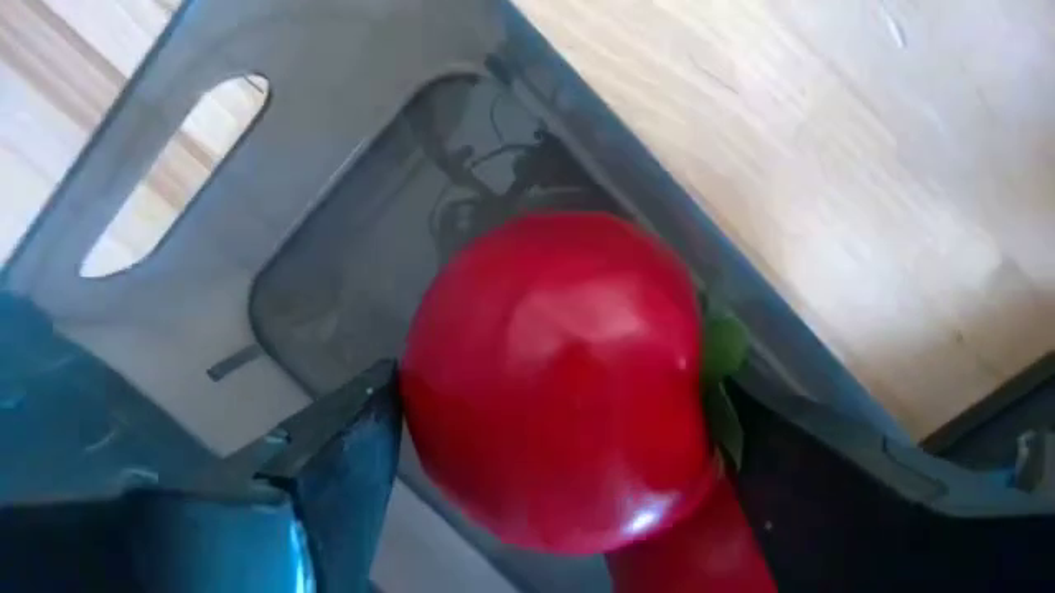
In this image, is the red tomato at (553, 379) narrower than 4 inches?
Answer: Yep.
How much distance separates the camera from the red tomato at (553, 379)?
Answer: 88 millimetres.
